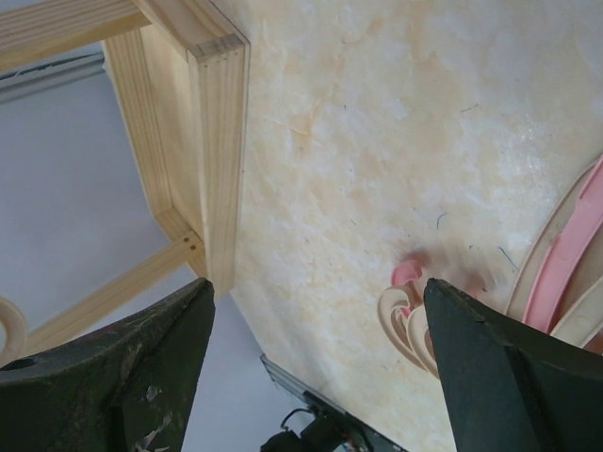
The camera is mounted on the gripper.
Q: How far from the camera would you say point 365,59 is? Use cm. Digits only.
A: 26.2
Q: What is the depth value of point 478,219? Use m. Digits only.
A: 0.251
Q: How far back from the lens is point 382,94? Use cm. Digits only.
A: 26.5
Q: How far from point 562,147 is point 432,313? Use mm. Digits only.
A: 118
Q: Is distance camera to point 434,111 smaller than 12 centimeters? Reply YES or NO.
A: NO
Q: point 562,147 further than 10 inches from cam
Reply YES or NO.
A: NO
